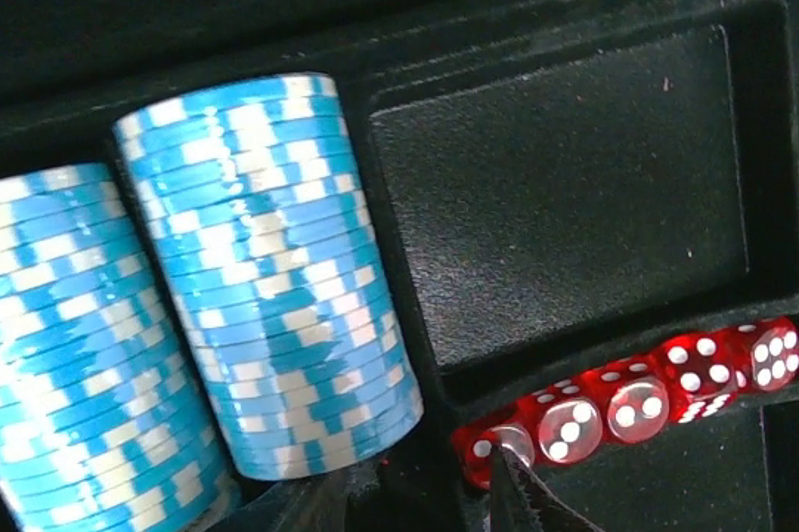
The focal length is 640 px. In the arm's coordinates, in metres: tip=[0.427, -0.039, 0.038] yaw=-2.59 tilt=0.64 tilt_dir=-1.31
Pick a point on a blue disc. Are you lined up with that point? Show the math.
Blue disc: pixel (322, 148)
Where the gripper would land if it went straight down: (416, 457)
Error right in the picture ≈ -0.020 m
Error up in the picture ≈ 0.067 m
Picture right, in the arm's axes = (cos(yaw), sin(yaw)) = (cos(-2.59), sin(-2.59)) = (-0.852, -0.524)
Picture up, in the arm's axes = (-sin(yaw), cos(yaw)) = (0.524, -0.852)
Move = error right · picture right + error up · picture up = -0.020 · (-0.852, -0.524) + 0.067 · (0.524, -0.852) = (0.052, -0.047) m
Goal = tip + move = (0.427, -0.039) + (0.052, -0.047) = (0.479, -0.086) m
Distance to move = √(0.052² + (-0.047)²) = 0.070 m
Lined up (within 0.02 m)? 0.070 ≥ 0.02, so no
